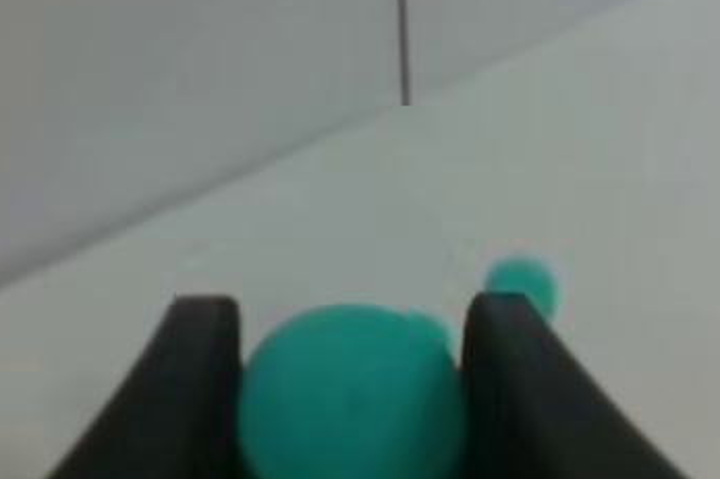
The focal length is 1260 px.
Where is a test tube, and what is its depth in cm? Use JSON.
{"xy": [351, 415], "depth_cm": 10.4}
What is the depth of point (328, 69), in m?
0.612
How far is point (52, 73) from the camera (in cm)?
52.8
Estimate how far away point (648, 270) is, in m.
0.549
